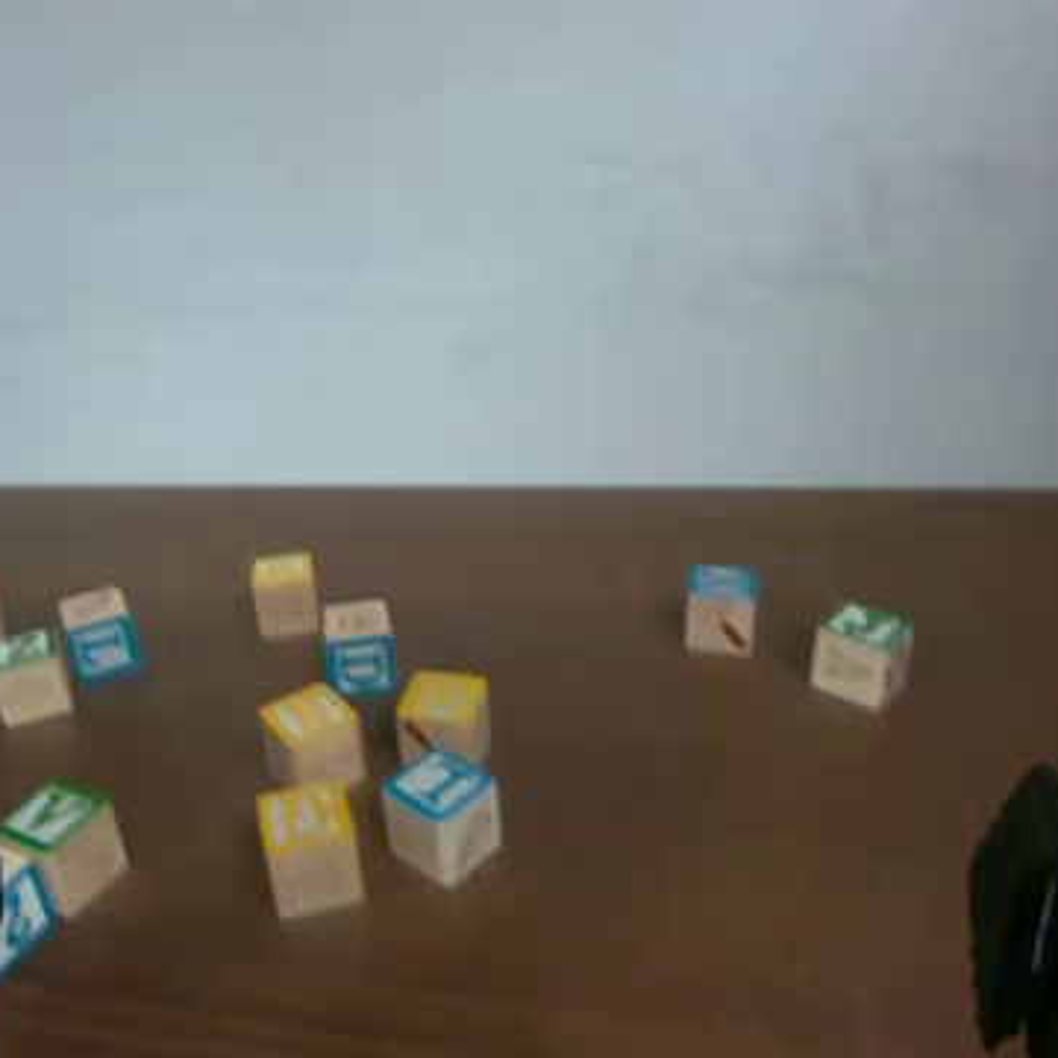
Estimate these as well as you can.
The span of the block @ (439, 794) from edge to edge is 5 cm.
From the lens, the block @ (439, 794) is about 33 cm away.
